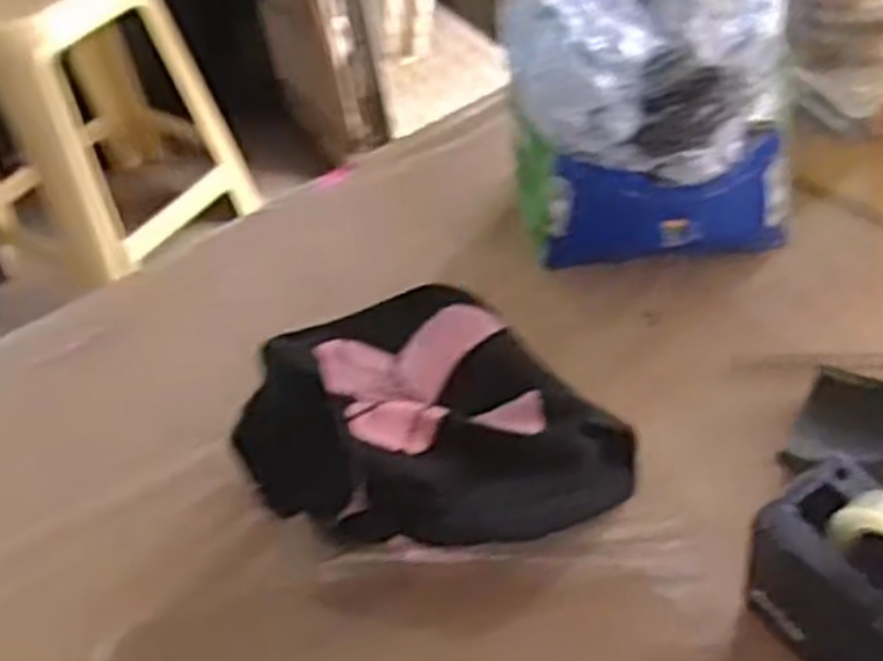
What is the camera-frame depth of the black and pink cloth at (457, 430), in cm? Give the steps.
Edges: (229, 440), (637, 440)
Actual size across the view ≈ 27.6 cm
Size in the image = 637 - 229 = 408 px
Focal length ≈ 1060 px
Distance from the camera = focal length * actual size / size in the image = 1060 * 27.6 / 408 = 71.7 cm
